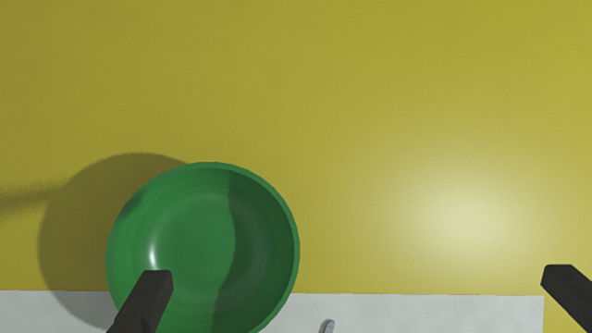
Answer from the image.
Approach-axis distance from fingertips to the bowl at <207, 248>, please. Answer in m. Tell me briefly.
Roughly 0.088 metres.

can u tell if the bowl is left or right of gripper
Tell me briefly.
I'd say left.

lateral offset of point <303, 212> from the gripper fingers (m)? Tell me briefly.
Roughly 0.011 metres left.

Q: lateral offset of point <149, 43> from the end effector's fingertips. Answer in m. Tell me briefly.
Probably 0.094 metres left.

